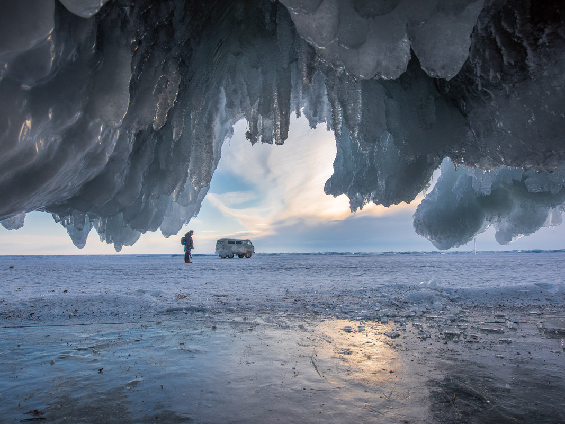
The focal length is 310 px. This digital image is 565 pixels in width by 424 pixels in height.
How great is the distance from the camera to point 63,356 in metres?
2.38

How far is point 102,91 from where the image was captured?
9.71 feet

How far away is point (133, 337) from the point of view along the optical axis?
2.97 m

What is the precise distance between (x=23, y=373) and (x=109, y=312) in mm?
2391

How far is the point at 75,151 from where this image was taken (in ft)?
10.4

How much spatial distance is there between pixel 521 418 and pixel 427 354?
1003 millimetres

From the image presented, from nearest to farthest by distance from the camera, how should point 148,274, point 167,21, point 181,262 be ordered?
point 167,21 → point 148,274 → point 181,262

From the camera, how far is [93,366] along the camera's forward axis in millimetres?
2174

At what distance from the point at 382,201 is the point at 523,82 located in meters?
4.39

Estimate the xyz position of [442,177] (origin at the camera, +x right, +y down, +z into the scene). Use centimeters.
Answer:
(599, -128, 1189)

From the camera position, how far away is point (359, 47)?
2.89m

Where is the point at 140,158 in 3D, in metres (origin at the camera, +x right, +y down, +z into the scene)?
(-2.46, -0.93, 5.25)

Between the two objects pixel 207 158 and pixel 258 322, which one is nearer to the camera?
pixel 258 322

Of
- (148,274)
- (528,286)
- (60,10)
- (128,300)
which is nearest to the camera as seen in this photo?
(60,10)

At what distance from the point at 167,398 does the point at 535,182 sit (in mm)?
10549

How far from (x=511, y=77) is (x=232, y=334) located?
416cm

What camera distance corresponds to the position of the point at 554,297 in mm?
5820

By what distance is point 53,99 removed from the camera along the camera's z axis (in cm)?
258

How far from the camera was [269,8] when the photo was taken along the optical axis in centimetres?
398

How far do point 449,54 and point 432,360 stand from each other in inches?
103

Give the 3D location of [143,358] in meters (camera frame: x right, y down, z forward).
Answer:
(-1.08, 1.13, 2.35)

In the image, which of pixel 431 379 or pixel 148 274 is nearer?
pixel 431 379

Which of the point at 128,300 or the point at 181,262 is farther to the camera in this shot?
the point at 181,262
